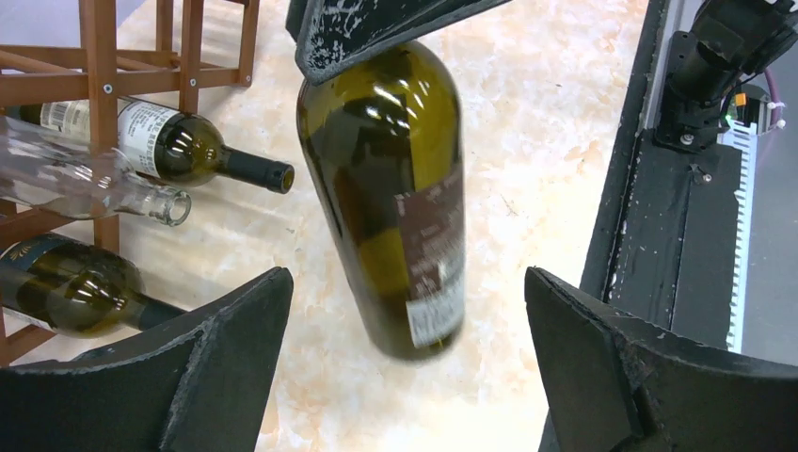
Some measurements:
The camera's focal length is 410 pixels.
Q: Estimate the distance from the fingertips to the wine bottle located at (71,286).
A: ~12.6 in
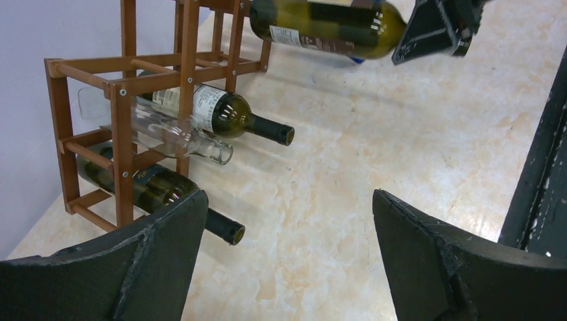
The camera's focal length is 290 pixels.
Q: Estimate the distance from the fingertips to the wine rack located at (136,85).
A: ~11.4 in
